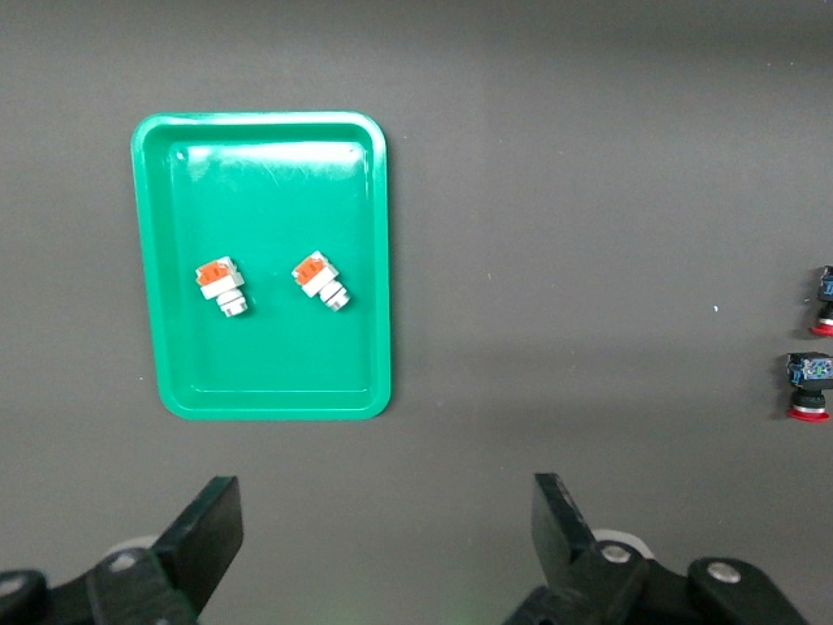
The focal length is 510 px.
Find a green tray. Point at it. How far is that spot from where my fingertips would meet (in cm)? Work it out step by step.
Where the fingertips would meet: pixel (388, 508), depth: about 16.4 cm
Green tray: pixel (264, 189), depth: about 55.1 cm
Forward = object depth - fingertip depth = 55.1 - 16.4 = 38.7 cm
Right of the fingertips: about -16.0 cm
Down from the fingertips: about -20.3 cm
Straight-line distance = sqrt(forward^2 + right^2 + down^2) = sqrt(38.7^2 + (-16.0)^2 + (-20.3)^2) = 46.5 cm
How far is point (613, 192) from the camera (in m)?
0.55
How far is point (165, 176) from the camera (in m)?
0.54
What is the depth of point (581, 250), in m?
0.56
